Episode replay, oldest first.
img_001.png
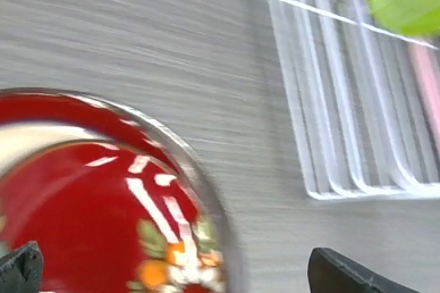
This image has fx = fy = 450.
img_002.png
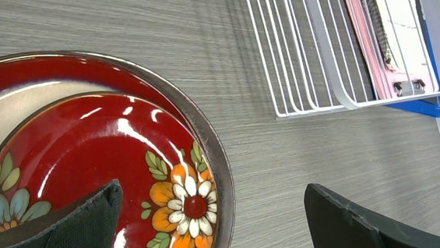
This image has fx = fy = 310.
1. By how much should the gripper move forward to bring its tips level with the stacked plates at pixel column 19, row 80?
7 cm
